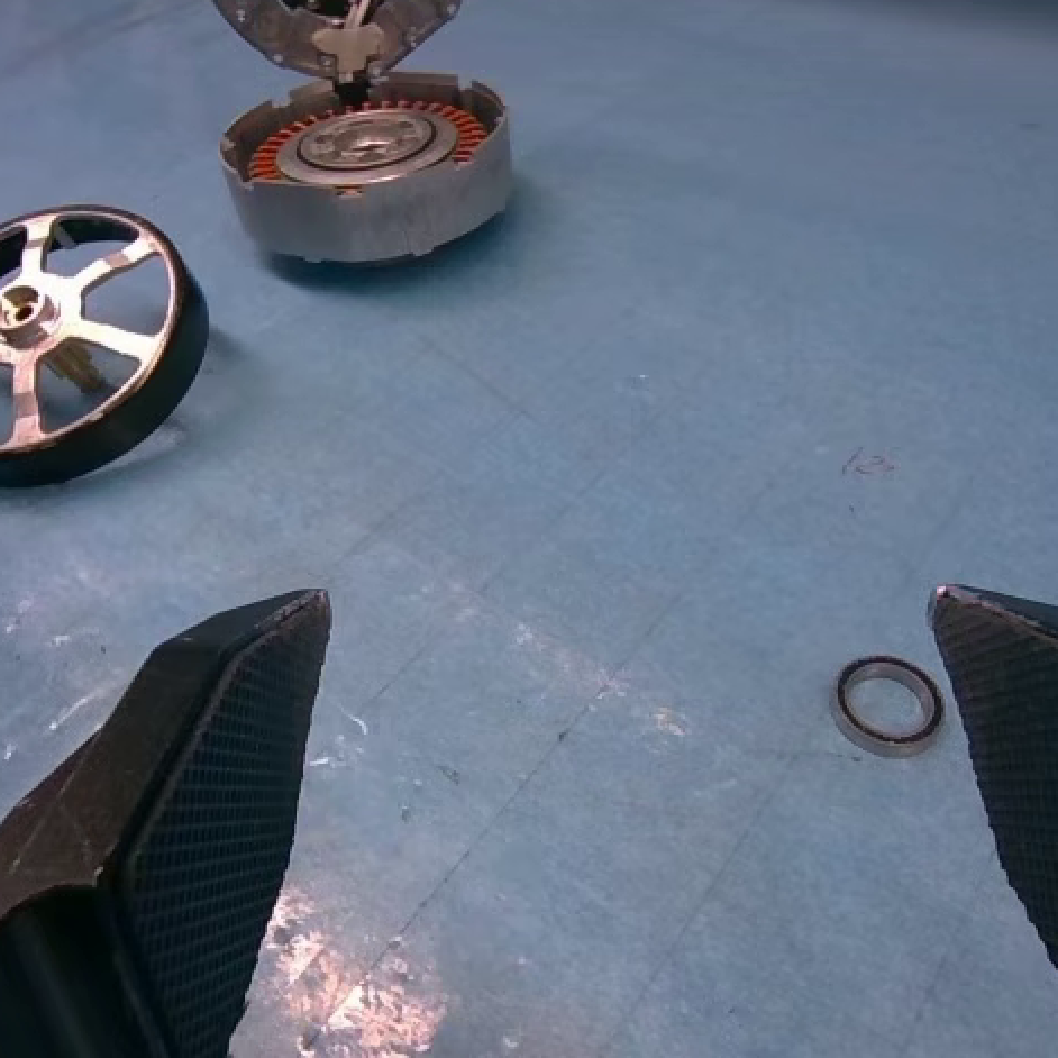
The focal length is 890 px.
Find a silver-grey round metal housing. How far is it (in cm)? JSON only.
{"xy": [892, 744], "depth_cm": 16.8}
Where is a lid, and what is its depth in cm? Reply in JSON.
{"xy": [340, 30], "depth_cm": 31.1}
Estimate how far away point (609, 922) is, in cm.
15.1
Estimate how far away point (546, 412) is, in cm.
24.1
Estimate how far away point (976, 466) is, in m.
0.215
